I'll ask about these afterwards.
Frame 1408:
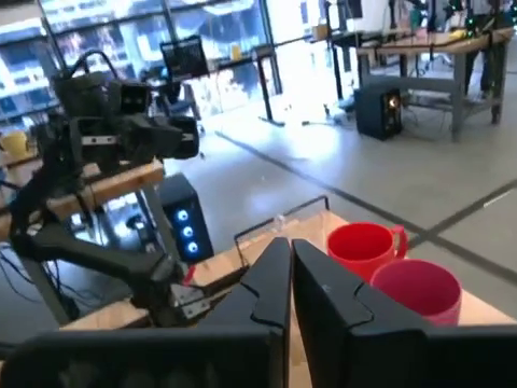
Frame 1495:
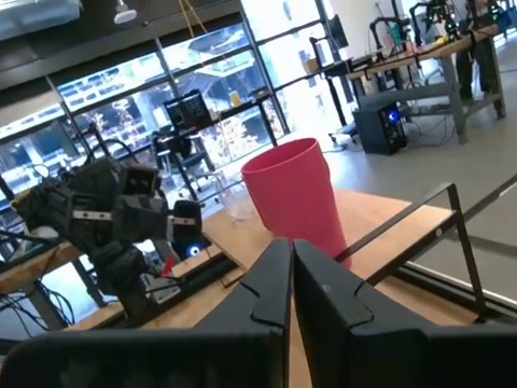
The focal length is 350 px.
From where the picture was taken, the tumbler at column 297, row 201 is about 0.3 meters away.
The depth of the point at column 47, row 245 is 1.7 meters.
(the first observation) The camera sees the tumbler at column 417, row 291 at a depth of 0.3 meters.
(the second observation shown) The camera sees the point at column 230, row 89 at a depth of 4.9 meters.
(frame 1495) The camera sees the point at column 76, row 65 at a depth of 4.4 meters.
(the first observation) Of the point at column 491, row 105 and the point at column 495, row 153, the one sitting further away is the point at column 491, row 105.
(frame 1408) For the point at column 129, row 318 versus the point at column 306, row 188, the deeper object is the point at column 306, row 188.
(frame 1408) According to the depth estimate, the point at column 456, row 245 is 2.0 meters from the camera.
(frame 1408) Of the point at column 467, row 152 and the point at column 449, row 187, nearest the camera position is the point at column 449, row 187.
